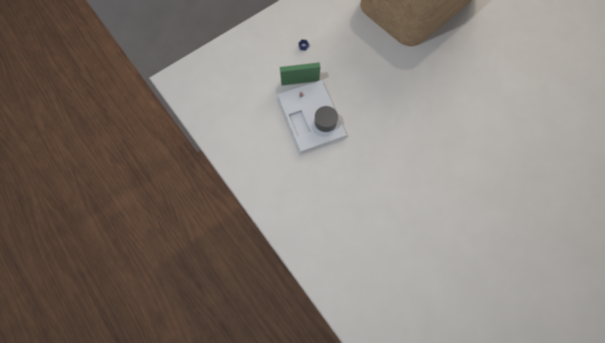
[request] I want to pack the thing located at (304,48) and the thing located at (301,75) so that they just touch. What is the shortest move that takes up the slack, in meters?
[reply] ~0.063 m
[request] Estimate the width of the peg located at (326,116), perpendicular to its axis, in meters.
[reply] ~0.042 m
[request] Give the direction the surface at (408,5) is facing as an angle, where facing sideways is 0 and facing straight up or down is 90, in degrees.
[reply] ~0 deg
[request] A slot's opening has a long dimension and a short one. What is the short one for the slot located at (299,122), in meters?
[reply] ~0.026 m
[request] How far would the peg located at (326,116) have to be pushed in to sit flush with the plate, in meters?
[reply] ~0.022 m
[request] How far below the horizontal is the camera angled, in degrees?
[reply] ~71 deg
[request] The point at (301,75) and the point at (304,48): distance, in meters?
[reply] ~0.079 m
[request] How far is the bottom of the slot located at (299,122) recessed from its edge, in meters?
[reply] ~0.008 m
